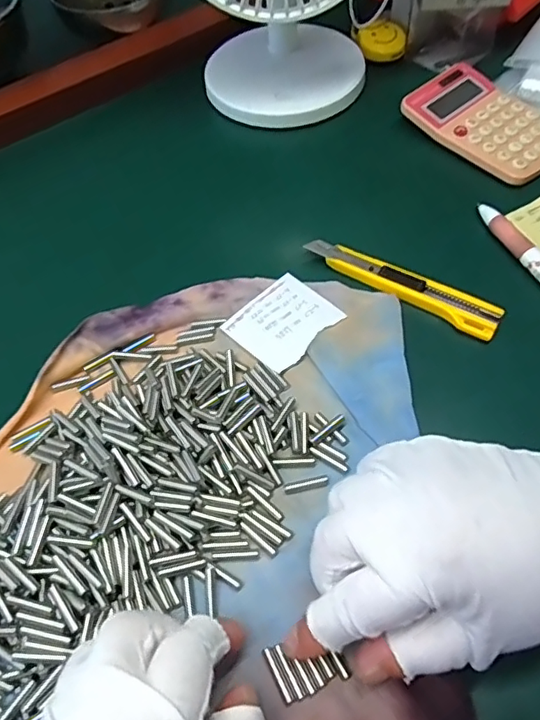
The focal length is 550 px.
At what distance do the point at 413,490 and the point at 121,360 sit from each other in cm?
19.7

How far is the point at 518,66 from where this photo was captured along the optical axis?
0.442 meters

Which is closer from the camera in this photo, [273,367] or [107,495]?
[107,495]

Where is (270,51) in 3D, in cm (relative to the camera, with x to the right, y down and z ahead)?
(0.0, -26.8, 48.1)

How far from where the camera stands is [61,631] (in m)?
0.245

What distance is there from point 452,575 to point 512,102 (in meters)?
0.377

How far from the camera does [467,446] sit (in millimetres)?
231

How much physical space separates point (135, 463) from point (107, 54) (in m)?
0.405

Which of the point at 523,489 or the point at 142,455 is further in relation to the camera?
the point at 142,455

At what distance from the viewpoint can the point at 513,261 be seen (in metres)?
0.358

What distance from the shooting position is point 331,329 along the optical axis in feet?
1.088

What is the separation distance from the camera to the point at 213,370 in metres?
0.324

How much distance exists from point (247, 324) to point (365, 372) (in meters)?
0.079

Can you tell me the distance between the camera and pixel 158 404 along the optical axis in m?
0.305

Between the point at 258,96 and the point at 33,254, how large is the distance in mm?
298

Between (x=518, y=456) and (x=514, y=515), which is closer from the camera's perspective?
(x=514, y=515)

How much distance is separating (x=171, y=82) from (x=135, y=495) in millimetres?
426

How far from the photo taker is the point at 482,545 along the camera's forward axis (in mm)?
192

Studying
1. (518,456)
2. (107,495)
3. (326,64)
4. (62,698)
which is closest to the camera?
(62,698)

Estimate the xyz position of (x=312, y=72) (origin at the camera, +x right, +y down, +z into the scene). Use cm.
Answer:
(3.5, -23.8, 45.9)

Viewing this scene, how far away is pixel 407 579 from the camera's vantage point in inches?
7.71

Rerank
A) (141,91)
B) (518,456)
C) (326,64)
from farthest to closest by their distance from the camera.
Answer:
(141,91)
(326,64)
(518,456)

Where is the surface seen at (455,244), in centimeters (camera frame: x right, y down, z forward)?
(13.2, -8.2, 39.5)
